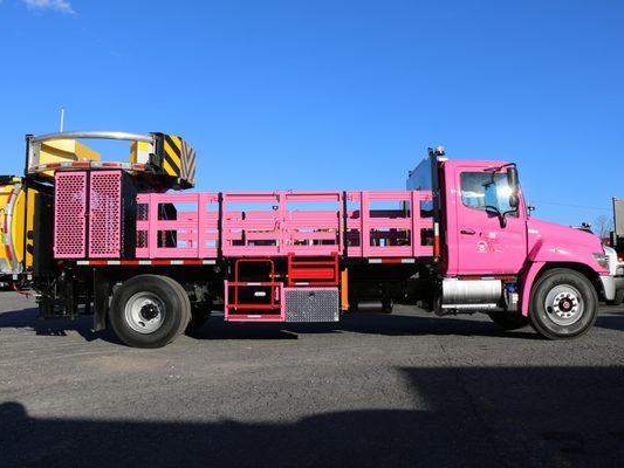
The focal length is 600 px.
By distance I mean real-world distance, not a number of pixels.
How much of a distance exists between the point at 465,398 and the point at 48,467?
3.74 metres

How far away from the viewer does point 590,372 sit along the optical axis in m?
7.02

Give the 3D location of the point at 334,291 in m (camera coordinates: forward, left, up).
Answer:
(9.49, -0.35, -0.91)

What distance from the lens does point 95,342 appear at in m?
10.4

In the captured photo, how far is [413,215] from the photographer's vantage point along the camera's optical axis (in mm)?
9642

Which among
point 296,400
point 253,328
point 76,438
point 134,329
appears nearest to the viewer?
point 76,438

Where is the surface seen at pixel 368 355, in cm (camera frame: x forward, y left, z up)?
(859, -80, -172)

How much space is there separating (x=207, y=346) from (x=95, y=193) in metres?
3.04

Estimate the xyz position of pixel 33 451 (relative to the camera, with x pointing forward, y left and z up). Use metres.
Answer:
(4.55, 2.10, -1.64)

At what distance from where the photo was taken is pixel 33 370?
779 centimetres

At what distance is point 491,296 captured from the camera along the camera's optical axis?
32.2 feet

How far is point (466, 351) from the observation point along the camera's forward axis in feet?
28.8

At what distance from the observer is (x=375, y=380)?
6.81 m

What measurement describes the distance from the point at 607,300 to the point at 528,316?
1452 millimetres

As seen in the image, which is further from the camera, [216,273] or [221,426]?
[216,273]

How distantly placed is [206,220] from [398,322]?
5.66m

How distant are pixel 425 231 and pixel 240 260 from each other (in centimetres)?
302

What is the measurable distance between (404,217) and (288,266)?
81.0 inches

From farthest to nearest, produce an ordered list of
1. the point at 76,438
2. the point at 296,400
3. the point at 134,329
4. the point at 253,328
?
1. the point at 253,328
2. the point at 134,329
3. the point at 296,400
4. the point at 76,438

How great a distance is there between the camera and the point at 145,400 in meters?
6.07

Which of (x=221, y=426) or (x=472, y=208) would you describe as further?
(x=472, y=208)

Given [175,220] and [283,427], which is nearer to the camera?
[283,427]

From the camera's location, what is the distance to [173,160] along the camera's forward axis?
11.1 metres
